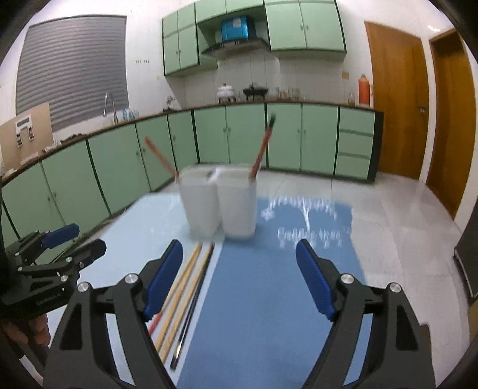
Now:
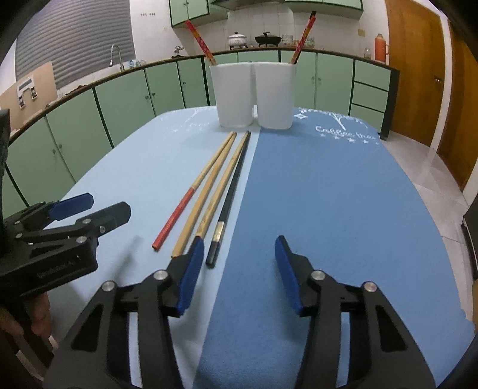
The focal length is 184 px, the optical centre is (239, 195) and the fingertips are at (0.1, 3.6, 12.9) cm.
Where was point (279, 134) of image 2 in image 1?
[240, 246]
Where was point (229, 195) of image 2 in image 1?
[187, 320]
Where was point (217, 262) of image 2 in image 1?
[176, 368]
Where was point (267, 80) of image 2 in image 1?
[229, 199]
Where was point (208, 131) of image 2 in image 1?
[178, 238]
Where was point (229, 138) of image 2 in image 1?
[194, 253]
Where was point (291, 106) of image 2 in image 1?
[253, 214]
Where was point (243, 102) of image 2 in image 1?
[208, 215]
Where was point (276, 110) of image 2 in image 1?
[238, 222]
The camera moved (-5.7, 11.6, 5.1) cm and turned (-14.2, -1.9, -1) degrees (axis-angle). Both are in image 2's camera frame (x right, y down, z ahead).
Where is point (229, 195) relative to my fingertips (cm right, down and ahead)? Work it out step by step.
Match in image 1: (187, 320)
Lens distortion: too large to triangulate
Estimated depth ≈ 18.6 cm
Right of the camera = (x - centre x) * depth / focal length = (229 - 239) * 18.6 / 184 = -1.0 cm
Down from the camera = (y - centre y) * depth / focal length = (195 - 195) * 18.6 / 184 = 0.0 cm
Offset = (right, down, depth) - fingertips = (-1.0, 0.0, 18.6) - (0.1, 3.6, 12.9) = (-1.1, -3.6, 5.7) cm
Between the fingers? no
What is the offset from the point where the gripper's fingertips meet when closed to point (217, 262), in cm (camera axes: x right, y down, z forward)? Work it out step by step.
Match in image 1: (176, 368)
Lens distortion: too large to triangulate
Estimated depth ≈ 13.4 cm
Right of the camera ≈ -1.7 cm
Down from the camera ≈ 5.2 cm
Offset = (right, down, depth) - fingertips = (-1.7, 5.2, 13.4) - (0.1, 3.6, 12.9) = (-1.8, 1.6, 0.5) cm
Between the fingers? maybe
